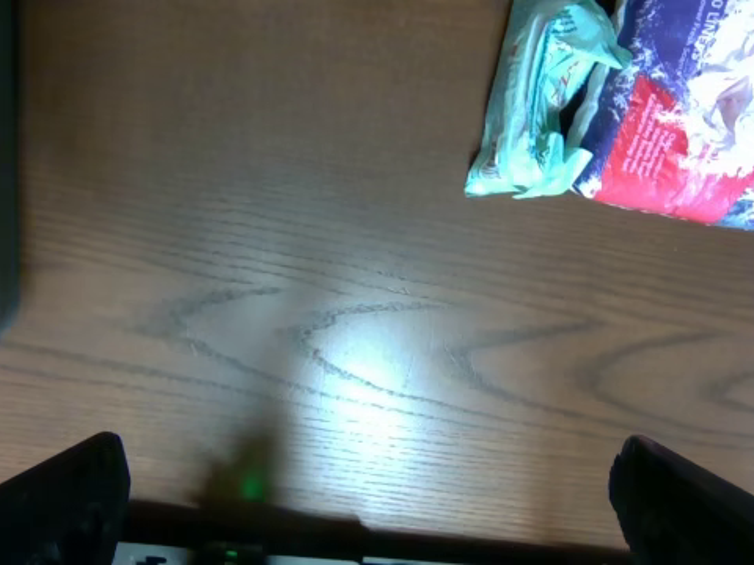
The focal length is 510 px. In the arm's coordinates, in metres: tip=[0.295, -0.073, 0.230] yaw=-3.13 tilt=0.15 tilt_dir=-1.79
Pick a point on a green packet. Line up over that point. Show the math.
Green packet: pixel (560, 40)
Spot straight below the gripper: (353, 220)
Offset right in the image ≈ 0.101 m
Offset up in the image ≈ 0.100 m
Image right, in the arm's axes = (cos(yaw), sin(yaw)) = (cos(-3.13), sin(-3.13)) = (-1.000, -0.012)
Image up, in the arm's axes = (-sin(yaw), cos(yaw)) = (0.012, -1.000)
Move = offset right × image right + offset up × image up = 0.101 × (-1.000, -0.012) + 0.100 × (0.012, -1.000) = (-0.100, -0.101) m
New position = tip + move = (0.295, -0.073) + (-0.100, -0.101) = (0.195, -0.174) m
Distance to move = √((-0.100)² + (-0.101)²) = 0.142 m
Lined up before the move (within 0.02 m)? 0.142 ≥ 0.02, so no
